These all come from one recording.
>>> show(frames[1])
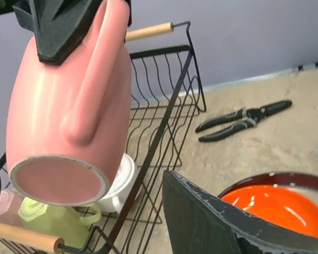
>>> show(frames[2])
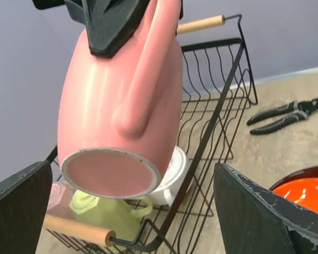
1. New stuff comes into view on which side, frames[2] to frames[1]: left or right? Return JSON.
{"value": "right"}
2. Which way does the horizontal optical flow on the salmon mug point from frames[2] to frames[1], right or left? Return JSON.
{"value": "left"}
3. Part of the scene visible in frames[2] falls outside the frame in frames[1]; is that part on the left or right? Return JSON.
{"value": "left"}
